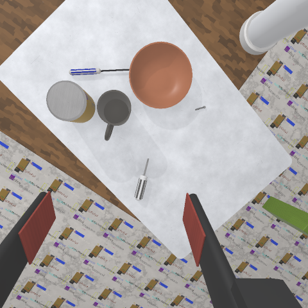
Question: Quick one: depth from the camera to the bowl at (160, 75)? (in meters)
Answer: 0.452 meters.

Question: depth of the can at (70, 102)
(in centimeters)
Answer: 32.9 centimeters.

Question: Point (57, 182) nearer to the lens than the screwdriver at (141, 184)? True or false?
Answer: False.

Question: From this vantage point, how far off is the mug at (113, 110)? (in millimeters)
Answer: 445 millimeters.

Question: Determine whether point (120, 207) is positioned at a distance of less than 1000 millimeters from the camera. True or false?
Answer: True.

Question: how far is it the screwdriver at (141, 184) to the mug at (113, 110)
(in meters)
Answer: 0.197 meters.

